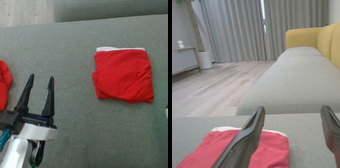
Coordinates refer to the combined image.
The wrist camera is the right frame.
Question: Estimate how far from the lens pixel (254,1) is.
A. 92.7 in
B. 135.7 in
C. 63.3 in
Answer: B

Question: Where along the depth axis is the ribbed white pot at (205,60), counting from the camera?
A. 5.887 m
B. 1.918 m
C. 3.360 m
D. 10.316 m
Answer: C

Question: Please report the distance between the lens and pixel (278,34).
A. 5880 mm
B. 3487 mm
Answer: B

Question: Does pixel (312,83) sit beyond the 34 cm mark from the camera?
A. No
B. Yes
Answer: B

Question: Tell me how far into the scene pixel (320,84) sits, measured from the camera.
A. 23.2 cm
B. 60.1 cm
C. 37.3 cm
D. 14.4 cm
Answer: B

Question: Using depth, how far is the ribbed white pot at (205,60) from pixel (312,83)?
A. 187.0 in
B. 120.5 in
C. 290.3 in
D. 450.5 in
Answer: B

